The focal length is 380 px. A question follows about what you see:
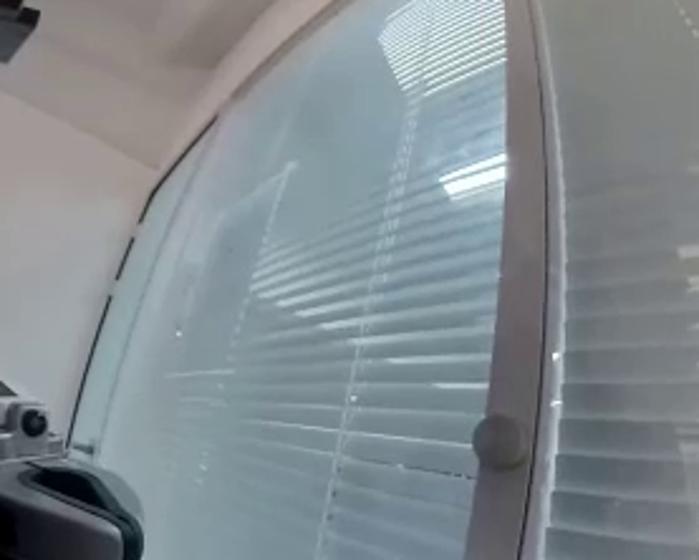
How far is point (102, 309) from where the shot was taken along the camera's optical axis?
1.69 meters

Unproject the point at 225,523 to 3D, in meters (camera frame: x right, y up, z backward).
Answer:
(-0.164, -0.296, -0.404)

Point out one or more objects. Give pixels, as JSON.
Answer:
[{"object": "knob", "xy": [498, 437]}]

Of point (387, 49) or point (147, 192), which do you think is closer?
point (387, 49)

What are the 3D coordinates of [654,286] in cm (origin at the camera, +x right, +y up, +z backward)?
(19.0, 0.7, -20.4)

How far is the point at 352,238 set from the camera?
1.567 ft

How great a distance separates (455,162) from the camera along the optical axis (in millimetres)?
411

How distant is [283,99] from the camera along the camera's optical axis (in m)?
0.95

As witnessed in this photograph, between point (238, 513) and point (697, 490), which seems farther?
point (238, 513)

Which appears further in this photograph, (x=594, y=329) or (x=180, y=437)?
(x=180, y=437)

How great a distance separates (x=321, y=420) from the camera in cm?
36.9

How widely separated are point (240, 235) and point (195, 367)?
0.845 feet

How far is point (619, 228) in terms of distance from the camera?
0.24m

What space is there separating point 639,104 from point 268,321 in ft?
1.58

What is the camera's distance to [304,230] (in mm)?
570

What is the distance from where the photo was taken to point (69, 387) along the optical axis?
1506 millimetres

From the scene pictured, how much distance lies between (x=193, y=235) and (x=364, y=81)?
55.5 centimetres

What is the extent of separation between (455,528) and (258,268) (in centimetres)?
49.8
